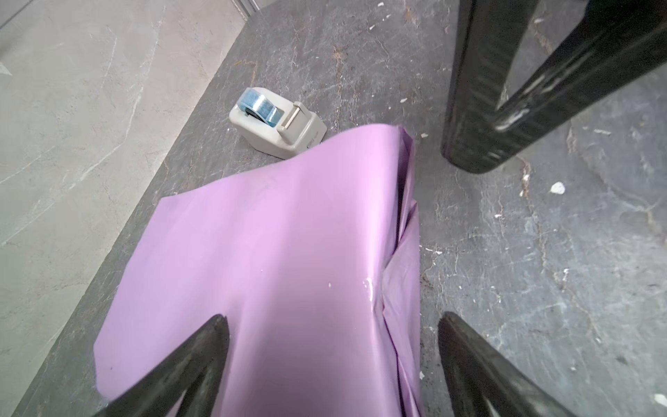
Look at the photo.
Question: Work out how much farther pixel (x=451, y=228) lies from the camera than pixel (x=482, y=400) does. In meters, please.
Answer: approx. 0.093 m

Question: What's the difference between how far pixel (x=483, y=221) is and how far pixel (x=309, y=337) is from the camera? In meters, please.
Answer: approx. 0.063 m

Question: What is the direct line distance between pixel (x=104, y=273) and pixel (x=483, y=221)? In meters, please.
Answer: approx. 0.498 m

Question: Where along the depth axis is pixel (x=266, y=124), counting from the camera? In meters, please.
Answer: approx. 0.261 m

